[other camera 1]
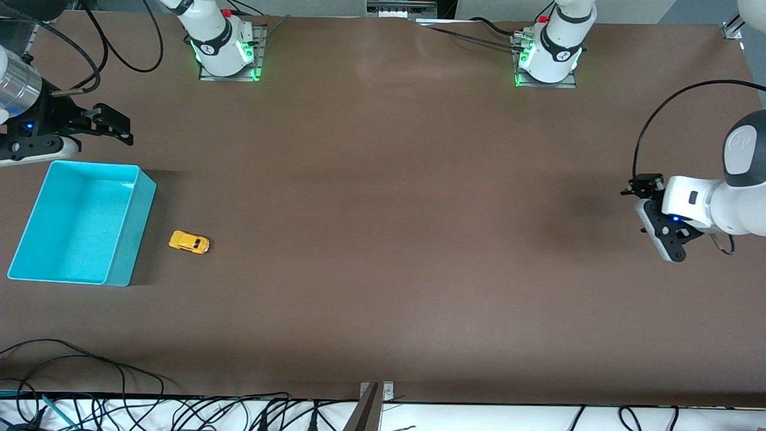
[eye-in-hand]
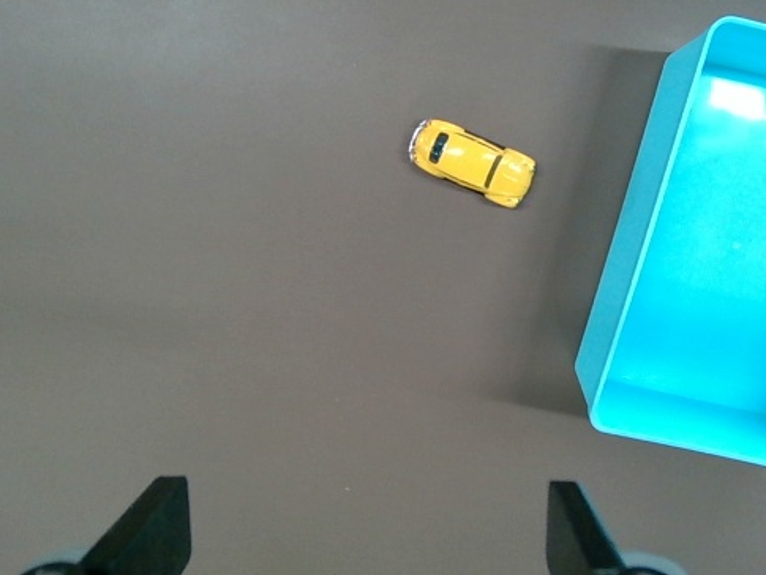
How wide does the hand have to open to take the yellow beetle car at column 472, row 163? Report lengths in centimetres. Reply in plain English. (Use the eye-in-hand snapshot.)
About 4.4 centimeters.
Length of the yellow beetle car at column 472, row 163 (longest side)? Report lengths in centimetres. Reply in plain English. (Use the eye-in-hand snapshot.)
I'd put the yellow beetle car at column 472, row 163 at 11.0 centimeters.
